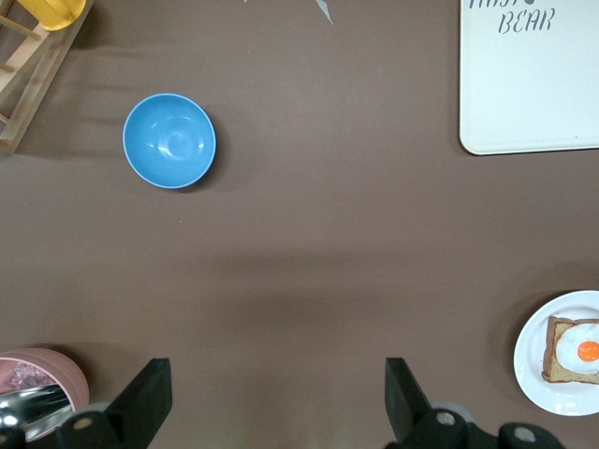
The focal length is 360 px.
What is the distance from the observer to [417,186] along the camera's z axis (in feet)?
1.90

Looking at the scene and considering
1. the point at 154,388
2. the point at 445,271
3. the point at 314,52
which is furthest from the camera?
the point at 445,271

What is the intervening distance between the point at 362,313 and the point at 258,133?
0.34m

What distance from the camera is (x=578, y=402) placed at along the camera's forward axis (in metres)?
0.61

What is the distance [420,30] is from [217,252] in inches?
18.39

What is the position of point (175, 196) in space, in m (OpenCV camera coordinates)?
(-0.205, -0.051, 0.583)

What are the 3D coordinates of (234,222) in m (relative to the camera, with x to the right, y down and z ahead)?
(-0.110, -0.011, 0.589)

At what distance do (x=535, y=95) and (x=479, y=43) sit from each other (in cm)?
12.0

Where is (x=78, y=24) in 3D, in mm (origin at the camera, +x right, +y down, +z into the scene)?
(-329, -299, 527)

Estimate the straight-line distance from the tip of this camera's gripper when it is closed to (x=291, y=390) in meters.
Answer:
0.52

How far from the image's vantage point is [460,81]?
55.3 centimetres

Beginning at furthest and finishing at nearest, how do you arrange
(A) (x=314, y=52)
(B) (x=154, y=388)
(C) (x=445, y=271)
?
(C) (x=445, y=271)
(A) (x=314, y=52)
(B) (x=154, y=388)

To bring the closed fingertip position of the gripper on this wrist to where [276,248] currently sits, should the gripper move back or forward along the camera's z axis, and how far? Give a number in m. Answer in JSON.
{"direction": "forward", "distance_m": 0.431}

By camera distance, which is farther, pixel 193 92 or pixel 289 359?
pixel 289 359

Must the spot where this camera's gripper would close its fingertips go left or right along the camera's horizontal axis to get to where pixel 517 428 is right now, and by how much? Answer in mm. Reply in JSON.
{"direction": "right", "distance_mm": 69}

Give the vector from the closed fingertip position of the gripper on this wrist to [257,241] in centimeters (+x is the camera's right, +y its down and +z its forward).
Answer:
(-6.3, -4.1, 43.0)

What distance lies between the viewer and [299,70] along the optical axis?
1.811ft

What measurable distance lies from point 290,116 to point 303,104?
27 mm

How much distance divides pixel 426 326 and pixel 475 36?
1.533ft

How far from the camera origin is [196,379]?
632 millimetres

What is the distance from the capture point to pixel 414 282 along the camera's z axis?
0.60m

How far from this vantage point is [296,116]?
563 mm

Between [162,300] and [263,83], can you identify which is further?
[162,300]

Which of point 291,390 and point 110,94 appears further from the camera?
point 291,390

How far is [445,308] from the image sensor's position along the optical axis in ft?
2.00

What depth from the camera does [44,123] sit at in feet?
1.86

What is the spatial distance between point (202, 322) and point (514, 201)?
0.55m
